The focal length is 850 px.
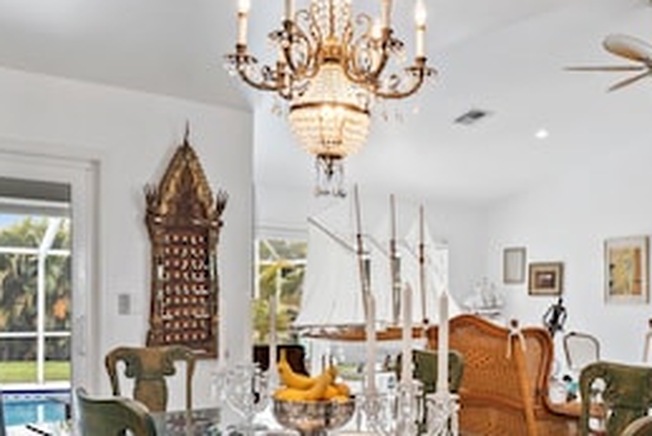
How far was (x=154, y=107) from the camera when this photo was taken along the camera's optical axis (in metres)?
4.92

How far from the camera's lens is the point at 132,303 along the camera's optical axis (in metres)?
4.74

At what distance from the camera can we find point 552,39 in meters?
6.44

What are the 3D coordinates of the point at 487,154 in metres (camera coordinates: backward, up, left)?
(-8.95, 0.65, -1.72)

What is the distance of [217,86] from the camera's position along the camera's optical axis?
493 cm

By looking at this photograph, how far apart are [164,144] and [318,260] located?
2085mm

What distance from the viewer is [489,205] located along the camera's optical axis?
10652 mm

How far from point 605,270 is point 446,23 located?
230 inches

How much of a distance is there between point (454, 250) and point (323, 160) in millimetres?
7642

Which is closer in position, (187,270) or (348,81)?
(348,81)

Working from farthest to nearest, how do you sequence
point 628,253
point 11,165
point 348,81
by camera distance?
point 628,253
point 11,165
point 348,81

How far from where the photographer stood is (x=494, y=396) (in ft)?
13.7

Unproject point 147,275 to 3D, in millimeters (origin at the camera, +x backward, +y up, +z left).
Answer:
(-4798, -334, 989)

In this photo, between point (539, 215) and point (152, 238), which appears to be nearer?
point (152, 238)

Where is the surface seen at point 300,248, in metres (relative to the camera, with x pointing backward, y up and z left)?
(-9.72, -0.36, 0.27)

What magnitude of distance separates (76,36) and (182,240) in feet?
4.13

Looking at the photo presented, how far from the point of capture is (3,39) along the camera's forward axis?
4.18 m

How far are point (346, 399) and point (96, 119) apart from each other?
2.78 metres

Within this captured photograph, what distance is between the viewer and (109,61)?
452cm

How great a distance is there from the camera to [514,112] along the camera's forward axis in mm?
7868

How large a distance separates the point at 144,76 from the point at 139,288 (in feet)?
3.77

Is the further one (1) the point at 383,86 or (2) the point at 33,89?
(2) the point at 33,89

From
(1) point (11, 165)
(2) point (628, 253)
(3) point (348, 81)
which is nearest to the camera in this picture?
(3) point (348, 81)
